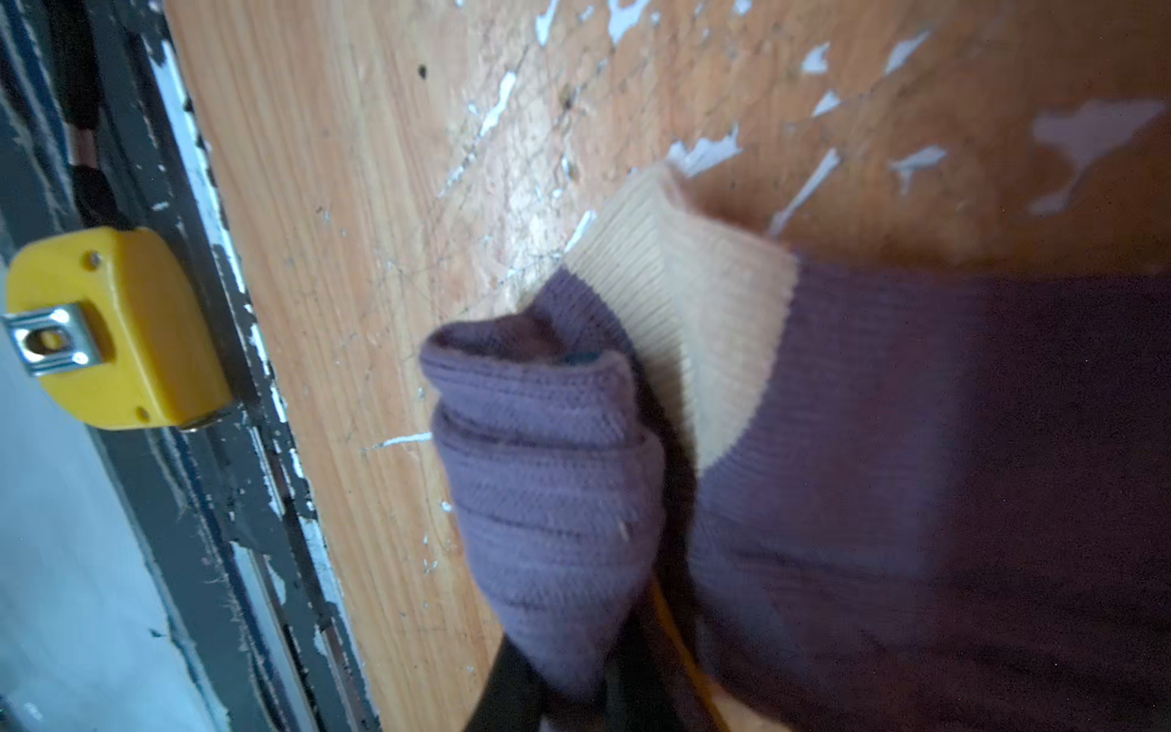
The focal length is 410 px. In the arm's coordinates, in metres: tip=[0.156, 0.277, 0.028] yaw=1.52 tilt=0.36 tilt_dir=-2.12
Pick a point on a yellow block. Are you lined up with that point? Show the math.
Yellow block: pixel (114, 330)
Going straight down, the gripper lands at: (586, 537)
Error right in the image ~ -0.140 m
Error up in the image ~ 0.046 m
Image right, in the arm's axes = (cos(yaw), sin(yaw)) = (cos(1.52), sin(1.52)) = (0.051, 0.999)
Image up, in the arm's axes = (-sin(yaw), cos(yaw)) = (-0.999, 0.051)
Move = error right * image right + error up * image up = -0.140 * (0.051, 0.999) + 0.046 * (-0.999, 0.051) = (-0.053, -0.138) m
Goal = tip + move = (0.156, 0.277) + (-0.053, -0.138) = (0.103, 0.139) m
Distance to move = sqrt((-0.053)**2 + (-0.138)**2) = 0.148 m
Lined up (within 0.02 m)? 0.148 >= 0.02, so no
